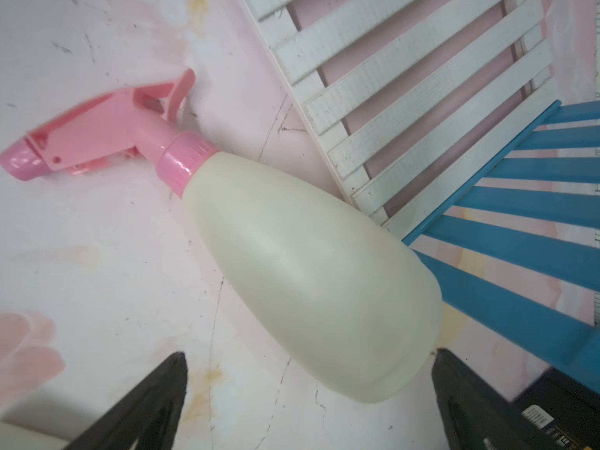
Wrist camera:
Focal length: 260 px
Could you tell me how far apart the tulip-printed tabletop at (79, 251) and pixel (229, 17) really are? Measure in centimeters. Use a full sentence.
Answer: Pixel (229, 17) lies at a distance from the tulip-printed tabletop at (79, 251) of about 14.8 cm.
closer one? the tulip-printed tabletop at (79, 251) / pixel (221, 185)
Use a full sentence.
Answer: Between the tulip-printed tabletop at (79, 251) and pixel (221, 185), the one closer to the camera is pixel (221, 185).
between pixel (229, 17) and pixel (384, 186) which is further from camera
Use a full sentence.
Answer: As for pixel (229, 17) and pixel (384, 186), the farther away is pixel (384, 186).
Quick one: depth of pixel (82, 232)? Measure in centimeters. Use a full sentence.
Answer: From the lens, pixel (82, 232) is about 14.5 cm away.
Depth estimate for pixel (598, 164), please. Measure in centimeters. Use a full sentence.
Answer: From the viewpoint of this photo, pixel (598, 164) is 15.1 cm away.
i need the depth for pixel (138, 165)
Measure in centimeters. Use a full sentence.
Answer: The camera sees pixel (138, 165) at a depth of 14.7 cm.
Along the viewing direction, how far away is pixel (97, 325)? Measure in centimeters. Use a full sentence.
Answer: The camera's distance to pixel (97, 325) comes out to 15.6 cm.
